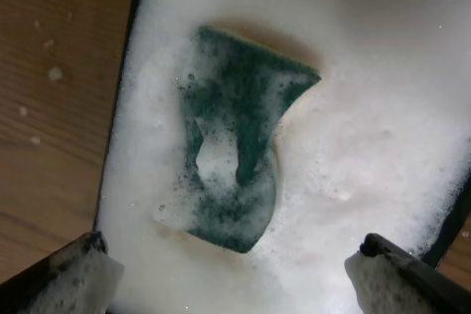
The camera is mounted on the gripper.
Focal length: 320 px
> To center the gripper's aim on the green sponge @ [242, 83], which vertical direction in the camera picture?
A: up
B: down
A
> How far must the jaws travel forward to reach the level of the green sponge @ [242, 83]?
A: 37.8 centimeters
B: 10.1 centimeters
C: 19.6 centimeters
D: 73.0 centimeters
B
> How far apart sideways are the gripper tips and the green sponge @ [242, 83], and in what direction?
Right: 0.6 centimeters
